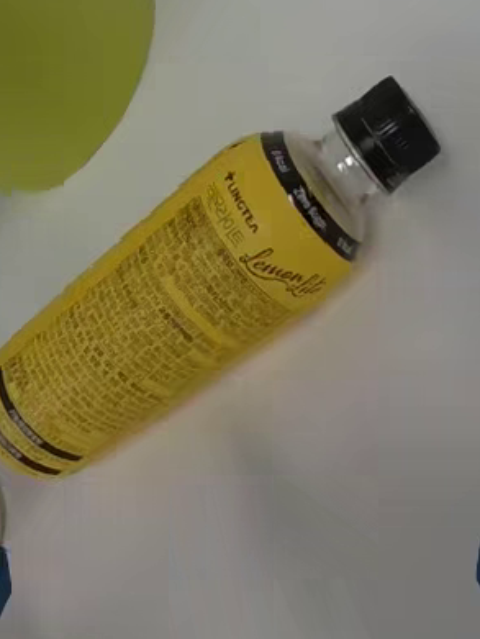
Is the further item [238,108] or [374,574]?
[238,108]

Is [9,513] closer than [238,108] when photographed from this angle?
No

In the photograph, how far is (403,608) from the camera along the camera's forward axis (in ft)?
0.682

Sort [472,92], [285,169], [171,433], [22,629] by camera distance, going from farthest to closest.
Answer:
[22,629] > [171,433] > [472,92] > [285,169]

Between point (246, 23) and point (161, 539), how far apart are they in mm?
238

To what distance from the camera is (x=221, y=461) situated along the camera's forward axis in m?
0.263

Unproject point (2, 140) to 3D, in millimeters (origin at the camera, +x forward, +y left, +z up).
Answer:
(323, 116, 88)

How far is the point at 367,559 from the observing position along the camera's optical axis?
0.718ft

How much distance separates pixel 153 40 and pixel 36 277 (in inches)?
5.52

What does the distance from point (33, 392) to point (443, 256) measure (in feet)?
0.524

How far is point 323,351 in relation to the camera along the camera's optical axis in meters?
0.247

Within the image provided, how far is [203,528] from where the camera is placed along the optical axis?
0.261 metres

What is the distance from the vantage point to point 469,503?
0.670 ft

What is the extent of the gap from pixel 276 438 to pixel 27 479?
0.502 ft

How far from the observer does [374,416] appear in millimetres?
229

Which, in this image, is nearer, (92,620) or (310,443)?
(310,443)

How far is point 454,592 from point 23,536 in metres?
0.219

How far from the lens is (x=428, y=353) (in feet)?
0.734

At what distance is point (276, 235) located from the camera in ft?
0.667

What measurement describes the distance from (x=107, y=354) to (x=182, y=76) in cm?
16.5

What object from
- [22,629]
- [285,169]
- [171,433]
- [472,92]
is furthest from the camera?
[22,629]

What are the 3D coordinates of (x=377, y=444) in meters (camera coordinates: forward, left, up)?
(0.227, -0.049, -0.045)

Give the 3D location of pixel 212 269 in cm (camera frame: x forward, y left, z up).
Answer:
(21.1, 0.9, 1.6)
